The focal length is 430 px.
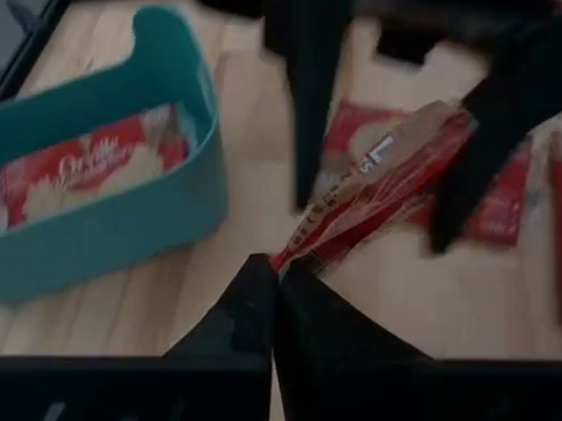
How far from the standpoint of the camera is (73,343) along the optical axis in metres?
0.321

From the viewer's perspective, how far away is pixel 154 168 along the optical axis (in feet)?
1.183

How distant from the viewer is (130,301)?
1.099 ft

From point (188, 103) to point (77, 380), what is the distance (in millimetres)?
377

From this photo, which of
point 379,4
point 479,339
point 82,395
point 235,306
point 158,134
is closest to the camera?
point 82,395

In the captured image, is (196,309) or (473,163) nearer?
(473,163)

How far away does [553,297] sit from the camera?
0.310m

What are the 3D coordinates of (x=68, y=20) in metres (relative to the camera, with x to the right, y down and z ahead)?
(-0.284, -0.254, 0.540)

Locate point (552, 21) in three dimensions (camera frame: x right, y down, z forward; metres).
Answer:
(0.077, -0.054, 0.129)

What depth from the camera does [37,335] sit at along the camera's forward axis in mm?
326

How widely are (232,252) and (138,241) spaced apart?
3.02 inches

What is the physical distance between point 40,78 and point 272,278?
52.2cm

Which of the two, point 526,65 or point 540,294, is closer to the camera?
point 526,65

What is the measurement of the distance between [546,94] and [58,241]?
0.886 ft

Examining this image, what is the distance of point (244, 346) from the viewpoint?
0.062 m

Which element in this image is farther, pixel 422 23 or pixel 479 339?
pixel 479 339

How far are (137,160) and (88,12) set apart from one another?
1.039ft

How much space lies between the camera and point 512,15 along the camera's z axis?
0.445 ft

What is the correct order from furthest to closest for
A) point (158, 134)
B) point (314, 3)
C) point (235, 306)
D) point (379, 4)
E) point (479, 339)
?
point (158, 134)
point (479, 339)
point (379, 4)
point (314, 3)
point (235, 306)

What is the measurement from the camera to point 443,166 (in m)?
0.123

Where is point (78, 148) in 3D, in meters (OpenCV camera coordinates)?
(-0.181, -0.055, 0.366)

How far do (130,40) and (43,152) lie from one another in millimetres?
211

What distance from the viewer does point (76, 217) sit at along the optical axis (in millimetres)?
254
